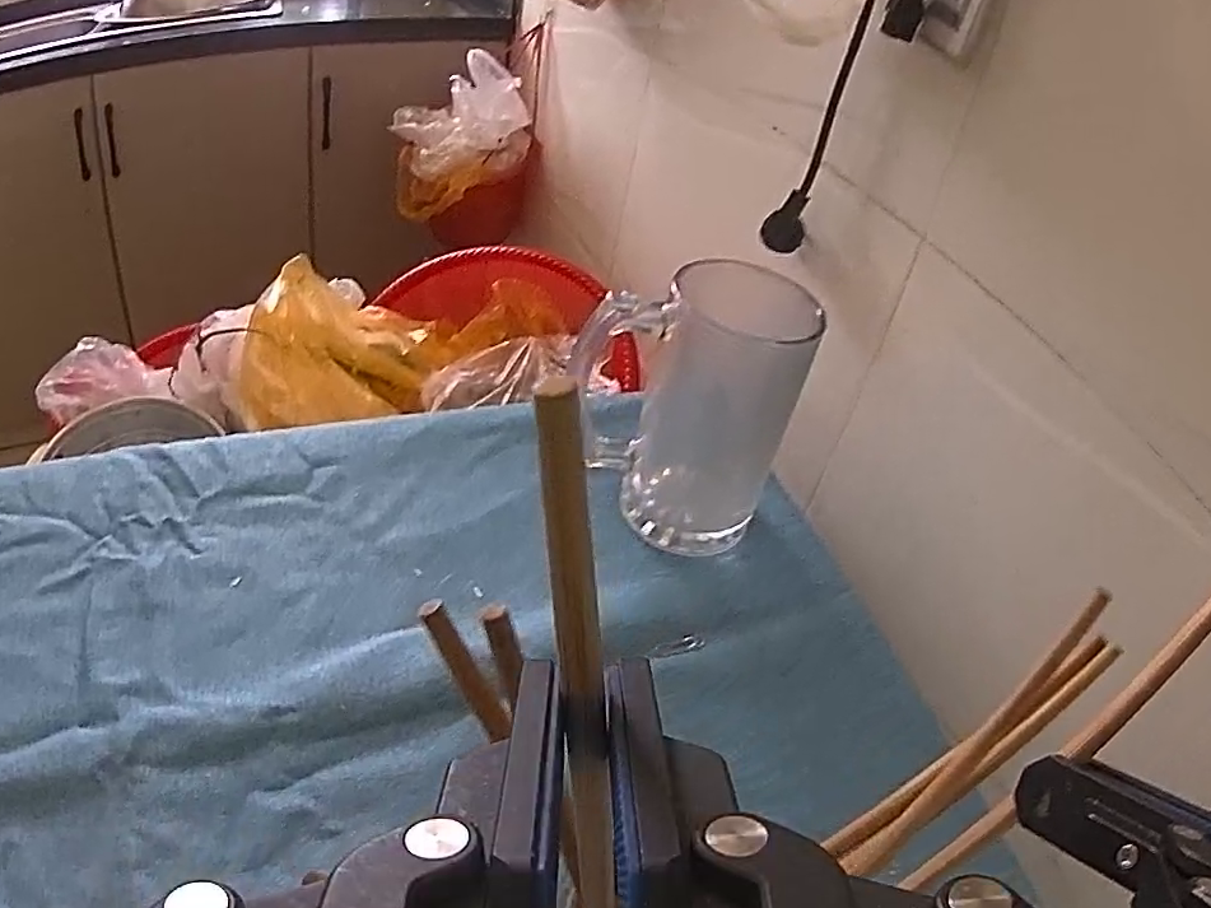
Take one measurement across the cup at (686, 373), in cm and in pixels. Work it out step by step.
Physical size ≈ 16.2 cm
Edges: (629, 524), (730, 260)
Apparent size = √((730 − 629)² + (524 − 260)²) = 283 px
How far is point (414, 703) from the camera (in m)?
0.35
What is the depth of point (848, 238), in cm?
56.1
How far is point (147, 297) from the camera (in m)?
1.24
